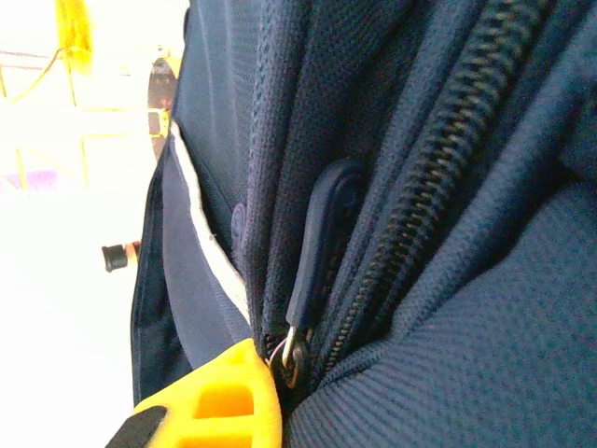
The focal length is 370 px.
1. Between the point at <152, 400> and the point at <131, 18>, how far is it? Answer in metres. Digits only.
0.508
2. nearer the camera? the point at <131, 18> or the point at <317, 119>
point at <317, 119>
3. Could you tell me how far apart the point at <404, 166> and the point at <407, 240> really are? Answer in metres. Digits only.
0.013
